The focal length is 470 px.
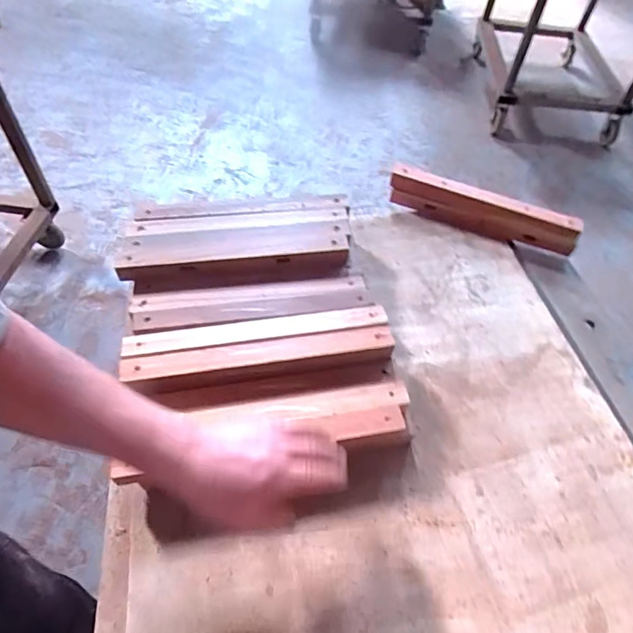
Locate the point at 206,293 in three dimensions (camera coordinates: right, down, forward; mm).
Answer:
(-153, -32, 644)

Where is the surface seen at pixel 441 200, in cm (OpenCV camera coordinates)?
(21.6, -20.2, 81.3)

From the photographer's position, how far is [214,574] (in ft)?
1.607

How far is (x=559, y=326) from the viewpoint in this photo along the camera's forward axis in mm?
718

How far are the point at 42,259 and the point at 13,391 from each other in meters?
1.544

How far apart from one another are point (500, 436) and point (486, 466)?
48 mm

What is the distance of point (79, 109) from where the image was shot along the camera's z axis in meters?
2.104

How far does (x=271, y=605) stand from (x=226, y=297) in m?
0.370

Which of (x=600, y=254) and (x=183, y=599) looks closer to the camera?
(x=183, y=599)

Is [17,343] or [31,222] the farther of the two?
[31,222]

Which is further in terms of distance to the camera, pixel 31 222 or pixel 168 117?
pixel 168 117

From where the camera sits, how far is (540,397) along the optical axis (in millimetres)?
640

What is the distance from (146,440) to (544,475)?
1.536 ft

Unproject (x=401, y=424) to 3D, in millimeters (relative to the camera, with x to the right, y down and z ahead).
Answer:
(98, 125, 546)

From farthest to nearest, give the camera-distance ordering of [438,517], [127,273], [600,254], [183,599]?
[600,254] → [127,273] → [438,517] → [183,599]

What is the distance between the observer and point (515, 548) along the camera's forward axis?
525 millimetres

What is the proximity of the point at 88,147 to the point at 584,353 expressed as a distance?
6.896ft

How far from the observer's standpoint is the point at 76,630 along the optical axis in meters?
0.549

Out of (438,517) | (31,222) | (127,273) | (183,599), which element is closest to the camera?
(183,599)

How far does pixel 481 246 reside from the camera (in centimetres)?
81.6

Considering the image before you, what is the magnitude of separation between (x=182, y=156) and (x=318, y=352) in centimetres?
178.0

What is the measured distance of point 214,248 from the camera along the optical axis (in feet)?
2.135

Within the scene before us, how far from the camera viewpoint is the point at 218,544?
0.509m
